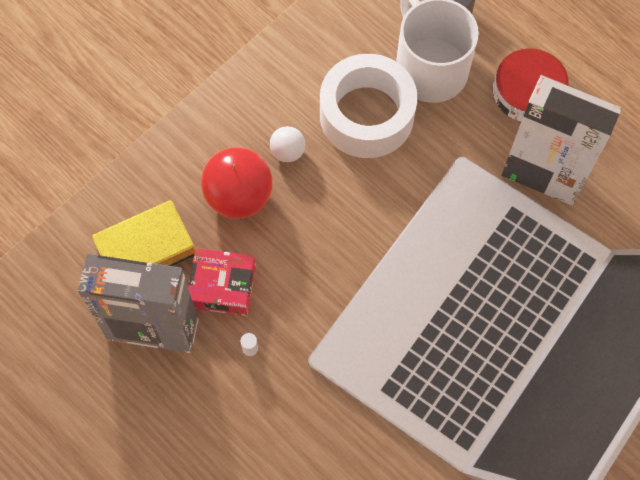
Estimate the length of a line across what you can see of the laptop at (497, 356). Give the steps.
True span ≈ 30.6 cm
Endpoints: (431, 452), (585, 233)
Span in the image = √((585 − 431)² + (452 − 233)²) = 268 px
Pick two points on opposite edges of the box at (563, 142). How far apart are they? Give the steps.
True span ≈ 8.8 cm
Endpoints: (520, 124), (598, 157)
Span in the image = √((598 − 520)² + (157 − 124)²) = 85 px
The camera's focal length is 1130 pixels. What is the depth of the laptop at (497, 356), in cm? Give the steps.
Depth = focal length × true span ÷ span in the image = 1130 × 30.6 ÷ 268 = 129.0 cm
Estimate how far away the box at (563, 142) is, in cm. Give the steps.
Depth = focal length × true span ÷ span in the image = 1130 × 8.8 ÷ 85 = 117.0 cm
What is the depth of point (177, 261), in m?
1.27
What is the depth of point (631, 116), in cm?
211.3
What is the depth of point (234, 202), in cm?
123.8
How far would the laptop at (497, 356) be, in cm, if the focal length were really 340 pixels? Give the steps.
Depth = focal length × true span ÷ span in the image = 340 × 30.6 ÷ 268 = 38.8 cm
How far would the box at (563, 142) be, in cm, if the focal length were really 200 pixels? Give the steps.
Depth = focal length × true span ÷ span in the image = 200 × 8.8 ÷ 85 = 20.7 cm
